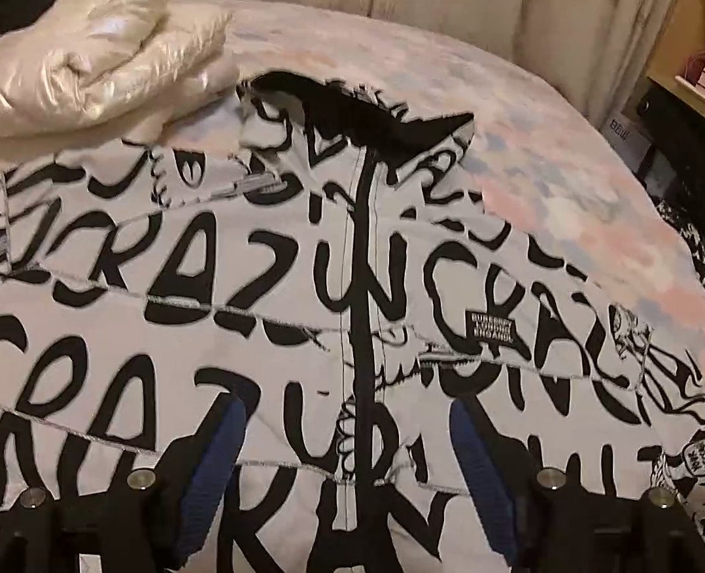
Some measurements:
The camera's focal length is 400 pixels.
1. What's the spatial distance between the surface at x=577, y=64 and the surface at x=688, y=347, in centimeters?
roughly 117.9cm
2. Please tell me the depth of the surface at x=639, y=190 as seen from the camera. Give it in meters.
roughly 0.684m
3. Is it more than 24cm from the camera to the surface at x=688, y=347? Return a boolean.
true
